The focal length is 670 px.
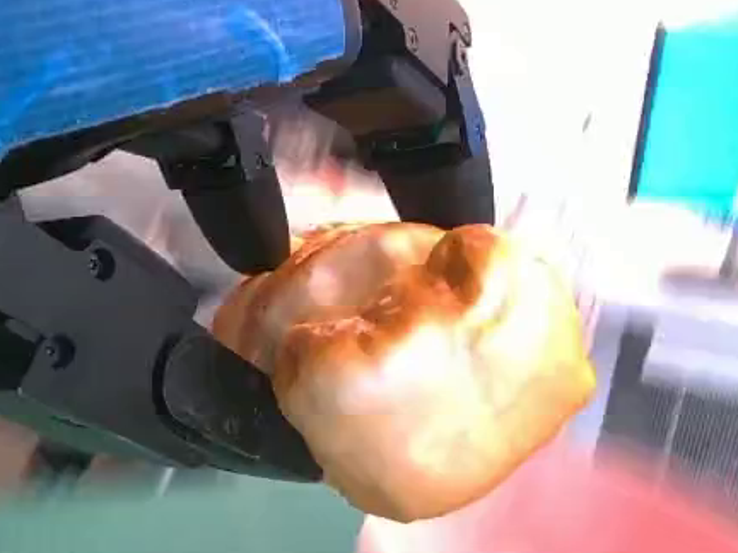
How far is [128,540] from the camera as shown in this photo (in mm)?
382

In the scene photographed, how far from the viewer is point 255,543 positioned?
0.396 metres

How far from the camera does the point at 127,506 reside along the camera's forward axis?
41.2 centimetres

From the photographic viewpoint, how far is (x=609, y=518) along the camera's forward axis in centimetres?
35.0

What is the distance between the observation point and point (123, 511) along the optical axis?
40.7 centimetres

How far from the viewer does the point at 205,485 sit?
0.444 metres
